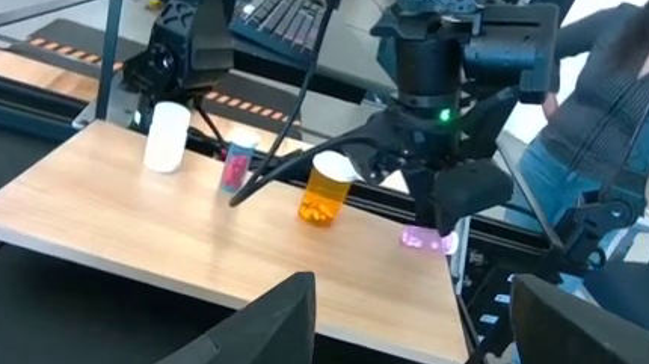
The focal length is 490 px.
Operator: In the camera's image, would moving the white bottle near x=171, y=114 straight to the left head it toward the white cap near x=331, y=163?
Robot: no
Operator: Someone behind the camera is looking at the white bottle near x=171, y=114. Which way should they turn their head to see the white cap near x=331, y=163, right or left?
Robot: right
